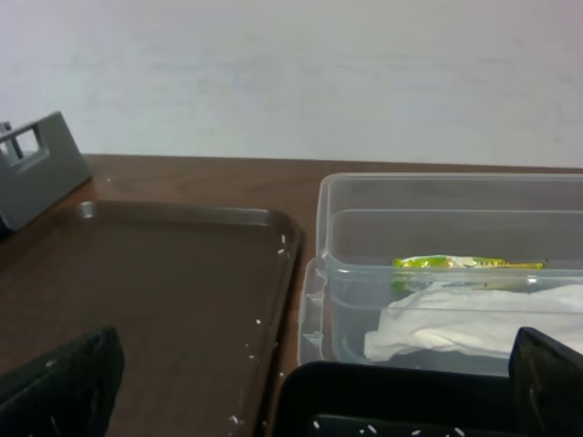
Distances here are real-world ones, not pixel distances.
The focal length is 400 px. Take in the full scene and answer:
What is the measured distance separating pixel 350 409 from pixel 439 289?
4.32 inches

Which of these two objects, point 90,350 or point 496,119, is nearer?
point 90,350

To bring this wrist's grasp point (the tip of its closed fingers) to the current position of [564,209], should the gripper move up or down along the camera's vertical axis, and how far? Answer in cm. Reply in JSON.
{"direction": "up", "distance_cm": 4.2}

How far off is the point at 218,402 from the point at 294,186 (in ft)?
1.085

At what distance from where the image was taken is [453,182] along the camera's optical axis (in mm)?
321

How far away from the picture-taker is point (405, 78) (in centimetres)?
54.1

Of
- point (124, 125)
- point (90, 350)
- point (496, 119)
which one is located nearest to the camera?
point (90, 350)

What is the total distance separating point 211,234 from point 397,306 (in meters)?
0.234

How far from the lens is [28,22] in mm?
579

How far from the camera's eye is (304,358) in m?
0.290

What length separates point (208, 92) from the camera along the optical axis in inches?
23.37

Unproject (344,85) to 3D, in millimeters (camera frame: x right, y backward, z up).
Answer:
(76, -559, 190)

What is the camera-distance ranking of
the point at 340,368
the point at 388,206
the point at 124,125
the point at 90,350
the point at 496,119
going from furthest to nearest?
the point at 124,125 → the point at 496,119 → the point at 388,206 → the point at 340,368 → the point at 90,350

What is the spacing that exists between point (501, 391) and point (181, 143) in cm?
55.9

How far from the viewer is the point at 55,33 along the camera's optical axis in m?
0.582

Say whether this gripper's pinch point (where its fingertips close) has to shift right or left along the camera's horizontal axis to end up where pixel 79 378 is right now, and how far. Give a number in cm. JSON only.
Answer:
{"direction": "left", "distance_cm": 4.7}

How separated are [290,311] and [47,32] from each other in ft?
1.815

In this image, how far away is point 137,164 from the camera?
63.0 centimetres

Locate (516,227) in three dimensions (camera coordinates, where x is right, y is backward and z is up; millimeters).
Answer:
(200, -339, -8)

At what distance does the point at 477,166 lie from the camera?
0.582 meters

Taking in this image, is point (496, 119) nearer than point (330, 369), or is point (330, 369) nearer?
point (330, 369)

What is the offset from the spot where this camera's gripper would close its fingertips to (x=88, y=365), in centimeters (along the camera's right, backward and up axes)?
(-4.6, 1.2, 0.4)

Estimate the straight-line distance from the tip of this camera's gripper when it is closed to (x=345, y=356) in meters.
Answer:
0.200

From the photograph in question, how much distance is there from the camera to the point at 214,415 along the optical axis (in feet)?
0.836

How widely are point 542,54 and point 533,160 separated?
0.502ft

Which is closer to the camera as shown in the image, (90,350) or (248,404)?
(90,350)

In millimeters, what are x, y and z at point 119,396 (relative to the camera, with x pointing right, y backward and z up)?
(-116, -271, -120)
